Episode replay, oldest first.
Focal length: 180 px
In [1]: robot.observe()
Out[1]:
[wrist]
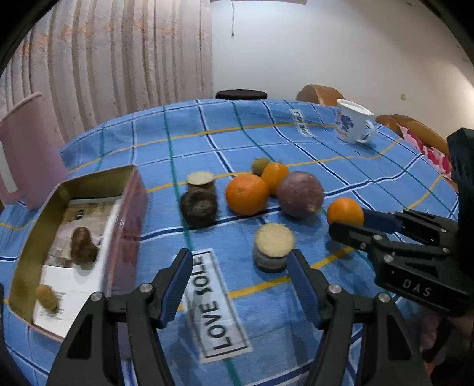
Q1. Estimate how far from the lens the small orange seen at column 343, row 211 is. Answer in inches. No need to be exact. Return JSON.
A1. {"result_in": 5}

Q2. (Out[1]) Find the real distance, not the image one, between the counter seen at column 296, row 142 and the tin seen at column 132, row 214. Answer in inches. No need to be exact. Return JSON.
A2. {"result_in": 13}

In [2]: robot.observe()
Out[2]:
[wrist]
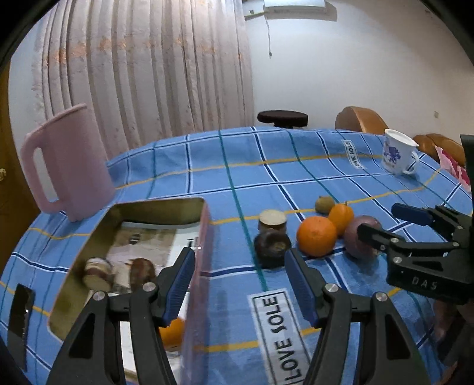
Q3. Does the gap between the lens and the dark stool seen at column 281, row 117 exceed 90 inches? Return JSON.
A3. {"result": false}

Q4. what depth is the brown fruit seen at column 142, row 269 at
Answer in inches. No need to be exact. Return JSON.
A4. {"result_in": 6}

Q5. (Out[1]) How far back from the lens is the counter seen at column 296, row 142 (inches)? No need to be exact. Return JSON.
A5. {"result_in": 14}

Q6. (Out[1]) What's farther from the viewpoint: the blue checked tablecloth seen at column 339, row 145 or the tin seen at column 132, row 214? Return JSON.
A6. {"result": "blue checked tablecloth"}

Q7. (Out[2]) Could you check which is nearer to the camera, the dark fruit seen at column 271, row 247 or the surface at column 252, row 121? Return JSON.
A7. {"result": "dark fruit seen at column 271, row 247"}

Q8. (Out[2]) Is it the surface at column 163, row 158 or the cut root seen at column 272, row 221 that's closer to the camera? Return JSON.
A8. {"result": "cut root seen at column 272, row 221"}

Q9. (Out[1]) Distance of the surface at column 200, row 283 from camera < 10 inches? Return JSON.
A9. {"result": true}

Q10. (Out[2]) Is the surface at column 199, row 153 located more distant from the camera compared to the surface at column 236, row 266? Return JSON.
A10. {"result": true}

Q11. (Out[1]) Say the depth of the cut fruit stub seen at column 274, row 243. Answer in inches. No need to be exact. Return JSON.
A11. {"result_in": 5}

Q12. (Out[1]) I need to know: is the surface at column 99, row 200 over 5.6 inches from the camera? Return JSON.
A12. {"result": true}

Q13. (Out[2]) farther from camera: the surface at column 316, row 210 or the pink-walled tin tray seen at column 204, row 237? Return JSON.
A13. {"result": "surface at column 316, row 210"}

